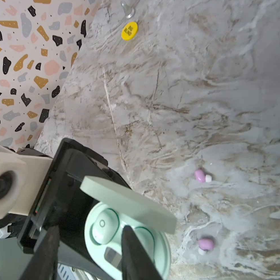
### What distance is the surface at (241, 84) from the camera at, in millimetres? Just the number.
387

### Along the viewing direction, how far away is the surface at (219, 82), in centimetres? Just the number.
40.3

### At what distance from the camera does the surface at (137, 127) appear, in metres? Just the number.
0.459

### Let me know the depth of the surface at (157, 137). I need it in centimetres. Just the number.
43.3

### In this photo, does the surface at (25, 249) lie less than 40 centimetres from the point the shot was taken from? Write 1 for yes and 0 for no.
1

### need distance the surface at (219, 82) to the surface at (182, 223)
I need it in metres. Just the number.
0.252

